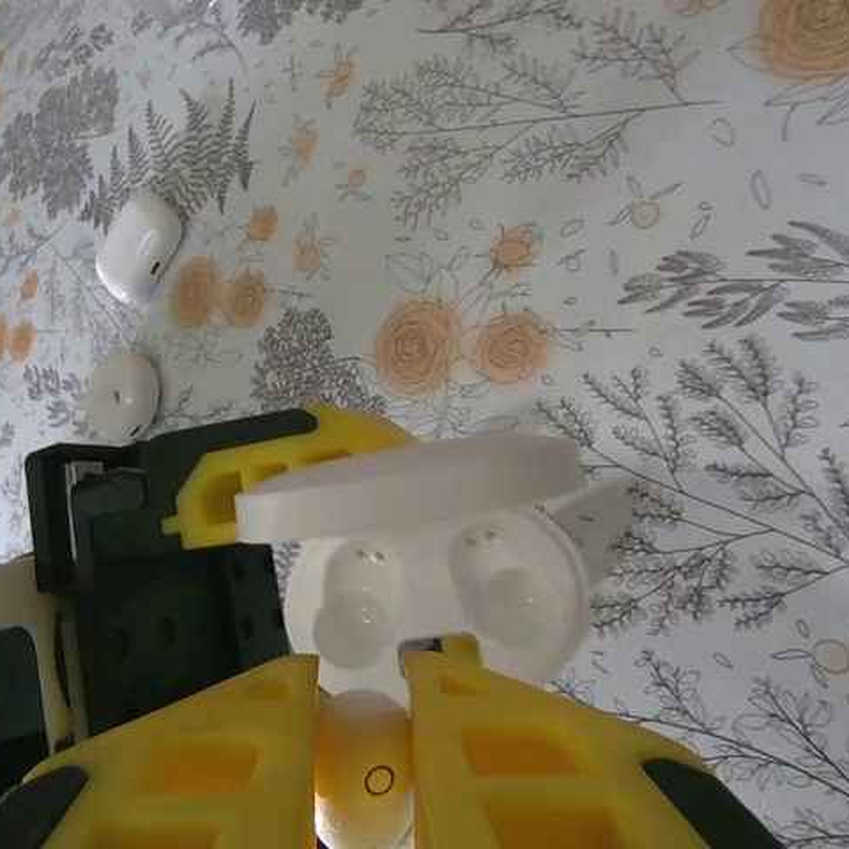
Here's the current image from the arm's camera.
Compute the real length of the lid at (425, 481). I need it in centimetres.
5.5cm
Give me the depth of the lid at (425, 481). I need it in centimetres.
10.3cm
